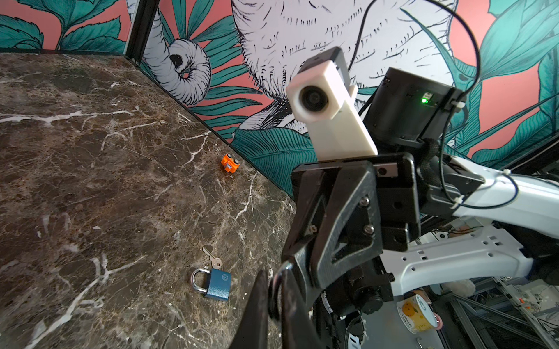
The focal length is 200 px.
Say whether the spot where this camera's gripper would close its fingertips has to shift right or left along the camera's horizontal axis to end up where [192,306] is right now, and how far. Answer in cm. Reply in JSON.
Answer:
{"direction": "left", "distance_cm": 11.1}

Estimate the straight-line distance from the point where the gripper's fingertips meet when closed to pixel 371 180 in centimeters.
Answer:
9.5

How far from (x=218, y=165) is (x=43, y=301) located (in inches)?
13.35

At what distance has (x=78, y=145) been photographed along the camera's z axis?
312 millimetres

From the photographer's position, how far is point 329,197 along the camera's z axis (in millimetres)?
143

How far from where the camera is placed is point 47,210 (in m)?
0.241

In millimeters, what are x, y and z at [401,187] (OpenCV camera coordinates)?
(95, 13, 145)

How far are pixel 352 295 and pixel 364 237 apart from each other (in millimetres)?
282

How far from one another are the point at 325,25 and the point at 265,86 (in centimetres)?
20.4

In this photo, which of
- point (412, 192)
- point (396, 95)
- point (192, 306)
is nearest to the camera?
point (412, 192)

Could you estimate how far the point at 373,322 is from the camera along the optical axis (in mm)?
478

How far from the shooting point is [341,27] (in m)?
0.474

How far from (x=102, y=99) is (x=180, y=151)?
0.564ft

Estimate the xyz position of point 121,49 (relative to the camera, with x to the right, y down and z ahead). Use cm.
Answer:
(-43.9, -32.1, 56.5)

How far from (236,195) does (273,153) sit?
9.10 inches

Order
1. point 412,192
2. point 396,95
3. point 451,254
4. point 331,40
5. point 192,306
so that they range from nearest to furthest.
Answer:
point 412,192
point 396,95
point 192,306
point 451,254
point 331,40

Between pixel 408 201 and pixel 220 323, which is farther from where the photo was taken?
pixel 220 323

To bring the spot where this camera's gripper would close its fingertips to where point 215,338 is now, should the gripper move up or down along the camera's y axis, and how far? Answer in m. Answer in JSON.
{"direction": "down", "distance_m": 0.164}

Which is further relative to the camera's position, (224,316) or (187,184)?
(187,184)

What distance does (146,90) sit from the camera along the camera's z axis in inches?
19.85

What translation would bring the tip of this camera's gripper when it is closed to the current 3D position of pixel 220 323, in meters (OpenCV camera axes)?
(-0.075, 0.157, 0.186)

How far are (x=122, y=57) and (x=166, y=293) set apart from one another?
0.573 m

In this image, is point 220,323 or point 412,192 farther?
point 220,323

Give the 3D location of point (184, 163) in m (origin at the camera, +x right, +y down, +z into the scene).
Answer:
(-0.195, -0.011, 0.427)

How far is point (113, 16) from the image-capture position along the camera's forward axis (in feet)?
1.609

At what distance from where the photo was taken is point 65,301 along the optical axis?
0.671ft

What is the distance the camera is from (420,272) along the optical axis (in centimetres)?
33.2
